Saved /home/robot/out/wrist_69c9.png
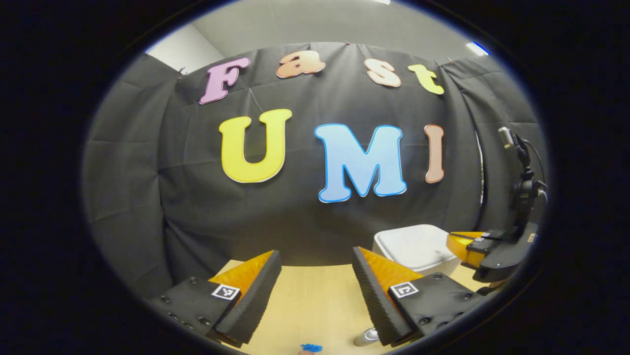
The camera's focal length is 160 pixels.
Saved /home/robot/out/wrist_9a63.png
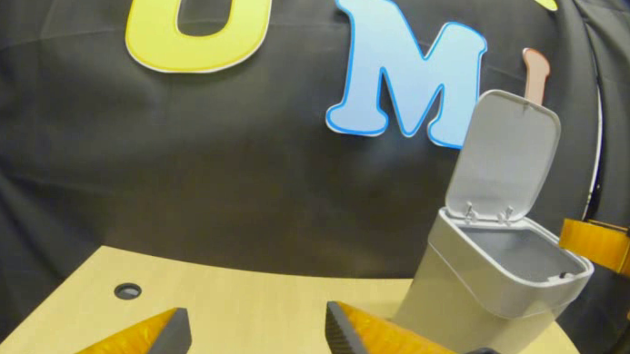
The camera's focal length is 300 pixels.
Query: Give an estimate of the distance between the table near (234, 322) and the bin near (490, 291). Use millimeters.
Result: 428
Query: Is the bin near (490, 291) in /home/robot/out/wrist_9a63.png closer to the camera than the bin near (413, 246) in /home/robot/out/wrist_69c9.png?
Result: Yes.
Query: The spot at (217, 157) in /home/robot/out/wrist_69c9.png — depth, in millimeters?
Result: 599
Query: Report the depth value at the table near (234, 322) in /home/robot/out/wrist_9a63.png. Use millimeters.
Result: 458
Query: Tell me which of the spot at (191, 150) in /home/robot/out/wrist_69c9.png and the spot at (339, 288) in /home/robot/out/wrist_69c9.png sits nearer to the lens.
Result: spot at (339, 288) in /home/robot/out/wrist_69c9.png
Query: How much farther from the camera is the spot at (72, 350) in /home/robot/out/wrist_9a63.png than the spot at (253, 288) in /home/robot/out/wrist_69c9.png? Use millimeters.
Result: 184
